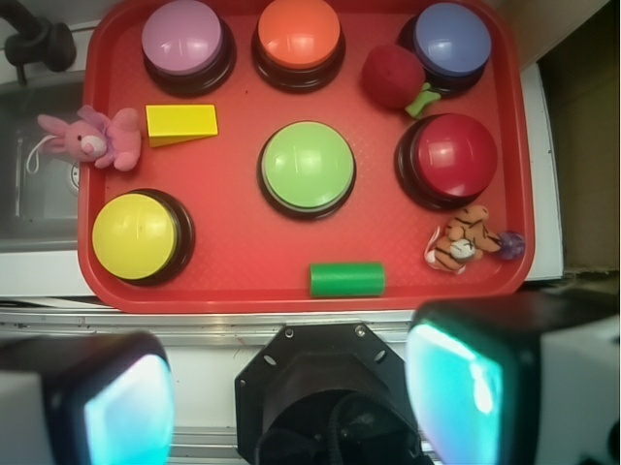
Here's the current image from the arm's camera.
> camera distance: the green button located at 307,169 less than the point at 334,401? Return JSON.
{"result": false}
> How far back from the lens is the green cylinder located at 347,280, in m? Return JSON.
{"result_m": 0.262}
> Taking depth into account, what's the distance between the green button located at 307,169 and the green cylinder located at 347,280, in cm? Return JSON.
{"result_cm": 9.7}
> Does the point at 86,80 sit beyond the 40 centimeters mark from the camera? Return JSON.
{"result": false}
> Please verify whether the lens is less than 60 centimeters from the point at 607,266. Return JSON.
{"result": true}
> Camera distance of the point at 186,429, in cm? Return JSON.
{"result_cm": 27.7}
